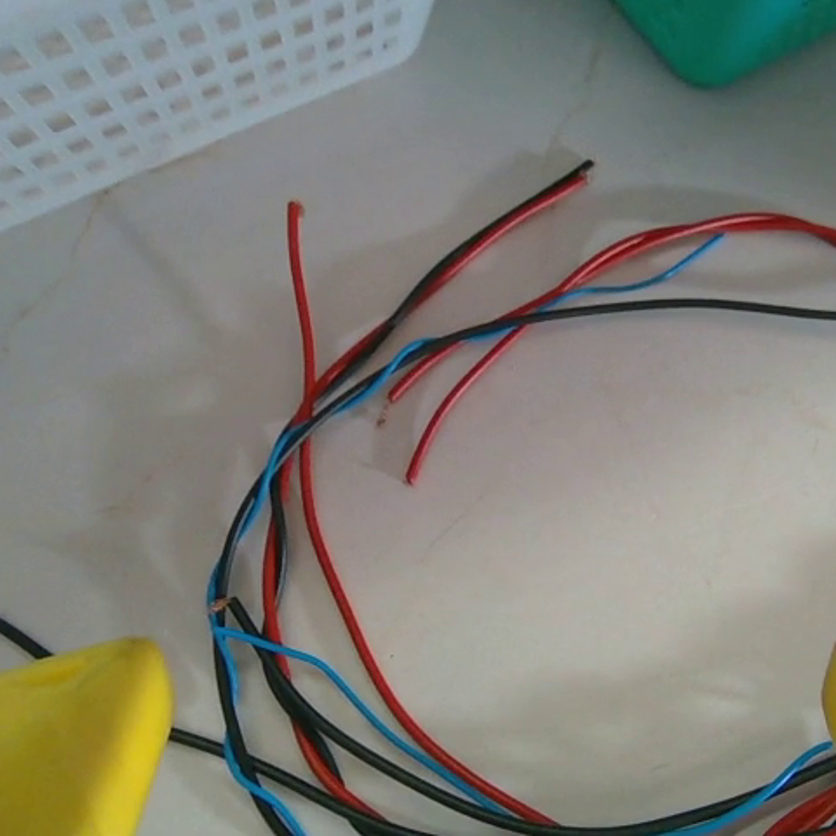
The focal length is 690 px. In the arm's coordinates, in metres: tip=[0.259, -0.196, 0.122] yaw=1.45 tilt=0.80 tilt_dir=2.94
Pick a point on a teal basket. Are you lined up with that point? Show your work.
Teal basket: pixel (714, 42)
Going straight down, the gripper lands at: (466, 670)
Offset right in the image ≈ 0.083 m
Offset up in the image ≈ 0.202 m
Image right, in the arm's axes = (cos(yaw), sin(yaw)) = (cos(1.45), sin(1.45)) = (0.121, 0.993)
Image up, in the arm's axes = (-sin(yaw), cos(yaw)) = (-0.993, 0.121)
Move = offset right · image right + offset up · image up = 0.083 · (0.121, 0.993) + 0.202 · (-0.993, 0.121) = (-0.191, 0.107) m
New position = tip + move = (0.259, -0.196) + (-0.191, 0.107) = (0.068, -0.089) m
Distance to move = √((-0.191)² + 0.107²) = 0.219 m
Lined up (within 0.02 m)? 0.219 ≥ 0.02, so no
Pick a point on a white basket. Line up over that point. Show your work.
White basket: pixel (79, 94)
Going straight down, the gripper lands at: (466, 670)
Offset right in the image ≈ -0.102 m
Offset up in the image ≈ 0.139 m
Image right, in the arm's axes = (cos(yaw), sin(yaw)) = (cos(1.45), sin(1.45)) = (0.121, 0.993)
Image up, in the arm's axes = (-sin(yaw), cos(yaw)) = (-0.993, 0.121)
Move = offset right · image right + offset up · image up = -0.102 · (0.121, 0.993) + 0.139 · (-0.993, 0.121) = (-0.150, -0.084) m
New position = tip + move = (0.259, -0.196) + (-0.150, -0.084) = (0.109, -0.280) m
Distance to move = √((-0.150)² + (-0.084)²) = 0.172 m
Lined up before moving (within 0.02 m)? 0.172 ≥ 0.02, so no
